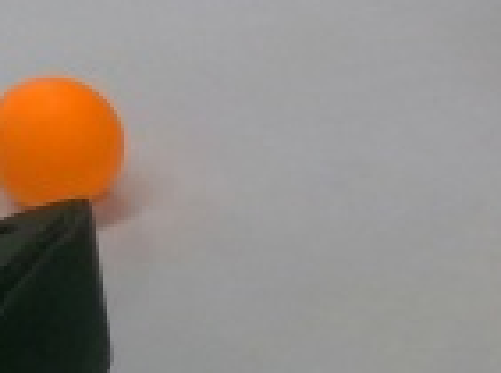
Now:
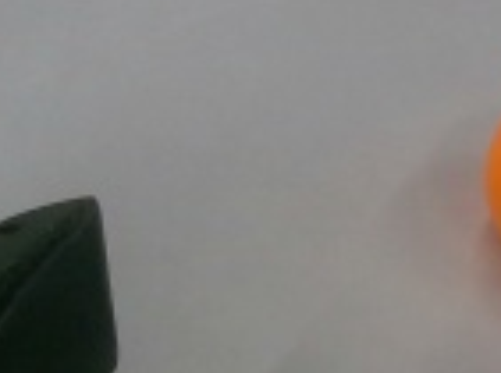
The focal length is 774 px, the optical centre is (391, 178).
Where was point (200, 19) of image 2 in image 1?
[482, 133]
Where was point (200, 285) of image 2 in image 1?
out of view
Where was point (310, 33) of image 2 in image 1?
out of view
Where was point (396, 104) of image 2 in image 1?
out of view
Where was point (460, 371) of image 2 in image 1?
out of view
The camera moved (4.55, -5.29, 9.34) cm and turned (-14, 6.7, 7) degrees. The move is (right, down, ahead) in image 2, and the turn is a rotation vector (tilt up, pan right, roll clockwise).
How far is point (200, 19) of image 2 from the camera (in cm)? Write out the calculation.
Same point in image 1: (482, 133)
Lens distortion: small
Corrected for the turn = (482, 133) rotated by (14, -6.7, -7) degrees = (375, -68)
Parallax in x = 375 − 200 = 175 px
Pixels from centre = 375 − 391 = -16 px
Depth = (focal length × move right − pixels from centre × move ahead) ÷ parallax = (774 × 4.55 − (-16) × 9.34) ÷ 175 = (3521.7 − (-149.44)) ÷ 175 = 3671.14 ÷ 175 = 21.0 cm
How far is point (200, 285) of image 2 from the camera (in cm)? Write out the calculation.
Same point in image 1: out of view, so can't triangulate
Depth ≈ 15.2 cm
